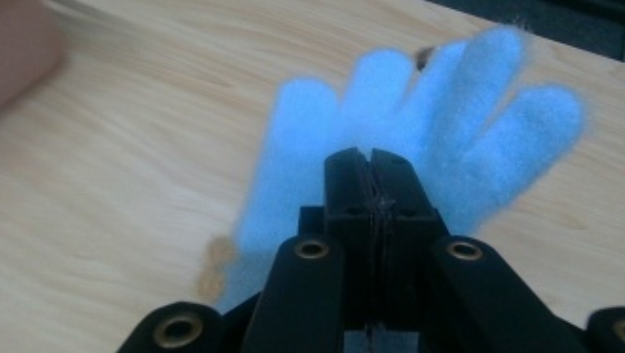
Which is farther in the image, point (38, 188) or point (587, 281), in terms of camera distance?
point (38, 188)

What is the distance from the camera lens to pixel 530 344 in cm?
5.0

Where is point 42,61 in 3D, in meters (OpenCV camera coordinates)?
(-0.193, -0.082, 0.296)

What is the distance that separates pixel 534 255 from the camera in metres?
0.244

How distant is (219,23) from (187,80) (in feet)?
0.245

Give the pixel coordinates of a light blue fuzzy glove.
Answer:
(424, 118)

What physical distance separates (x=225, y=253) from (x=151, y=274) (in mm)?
41

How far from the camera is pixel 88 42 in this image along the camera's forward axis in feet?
1.099

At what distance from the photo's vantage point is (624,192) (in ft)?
0.895

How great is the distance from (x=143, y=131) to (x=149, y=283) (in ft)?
0.362

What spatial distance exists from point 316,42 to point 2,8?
0.215 metres

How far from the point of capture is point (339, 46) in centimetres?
34.7

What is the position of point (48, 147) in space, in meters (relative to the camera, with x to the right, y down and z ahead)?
(-0.174, -0.020, 0.274)

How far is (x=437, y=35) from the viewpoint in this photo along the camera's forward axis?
0.363 meters

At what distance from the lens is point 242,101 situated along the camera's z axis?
12.01 inches

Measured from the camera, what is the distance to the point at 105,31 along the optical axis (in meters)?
0.344

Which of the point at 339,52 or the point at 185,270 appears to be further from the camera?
the point at 339,52

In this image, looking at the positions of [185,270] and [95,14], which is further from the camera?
[95,14]
